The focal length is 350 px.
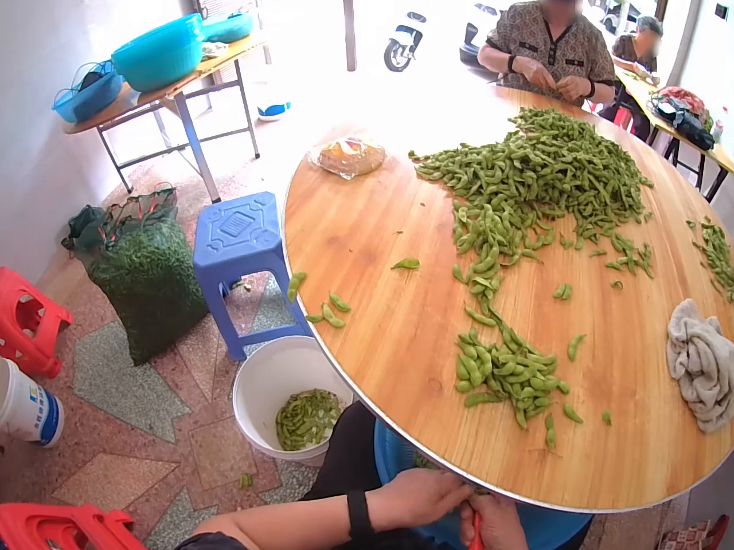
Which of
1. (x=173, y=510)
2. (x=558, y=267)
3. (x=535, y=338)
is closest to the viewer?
(x=535, y=338)

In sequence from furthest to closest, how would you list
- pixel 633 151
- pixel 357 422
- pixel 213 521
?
pixel 633 151 → pixel 357 422 → pixel 213 521

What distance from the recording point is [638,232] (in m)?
0.575

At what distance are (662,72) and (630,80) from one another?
645 millimetres

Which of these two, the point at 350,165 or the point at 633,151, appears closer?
the point at 350,165

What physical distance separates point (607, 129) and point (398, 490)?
1132 mm

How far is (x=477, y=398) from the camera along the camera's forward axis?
0.388m

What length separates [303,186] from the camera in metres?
0.645

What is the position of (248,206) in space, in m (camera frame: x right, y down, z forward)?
(-0.372, -0.219, 1.048)

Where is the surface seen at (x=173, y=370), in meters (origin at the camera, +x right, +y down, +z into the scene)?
(-0.774, 0.367, 1.210)

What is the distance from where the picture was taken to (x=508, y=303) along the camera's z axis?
475mm

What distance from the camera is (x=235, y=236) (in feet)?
3.192

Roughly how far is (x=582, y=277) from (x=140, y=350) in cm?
146.2

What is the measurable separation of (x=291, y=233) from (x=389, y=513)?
1.442 feet

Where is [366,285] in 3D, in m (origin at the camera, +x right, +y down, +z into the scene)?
(-0.001, 0.014, 0.499)

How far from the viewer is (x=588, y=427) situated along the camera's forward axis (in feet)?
1.162

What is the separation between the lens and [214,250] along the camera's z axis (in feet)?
3.109

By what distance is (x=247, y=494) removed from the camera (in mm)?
951

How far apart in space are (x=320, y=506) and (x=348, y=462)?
0.175m

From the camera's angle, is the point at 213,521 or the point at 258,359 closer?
the point at 213,521

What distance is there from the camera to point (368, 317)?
1.530ft

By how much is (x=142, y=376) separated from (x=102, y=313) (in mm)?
508

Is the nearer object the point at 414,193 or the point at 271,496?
the point at 414,193
